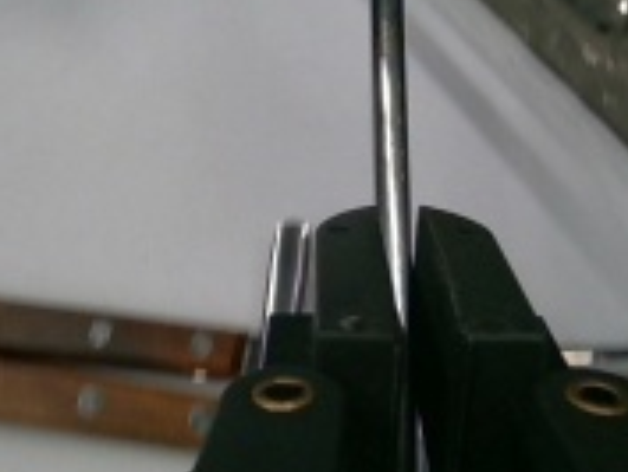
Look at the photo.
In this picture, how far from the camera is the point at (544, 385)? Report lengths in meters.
0.072

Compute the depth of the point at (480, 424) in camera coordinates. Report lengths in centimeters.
7.6

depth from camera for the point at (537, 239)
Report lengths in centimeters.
20.3

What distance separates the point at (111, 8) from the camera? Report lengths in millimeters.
268

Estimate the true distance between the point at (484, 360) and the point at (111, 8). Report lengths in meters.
0.231

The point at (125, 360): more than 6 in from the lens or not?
Yes

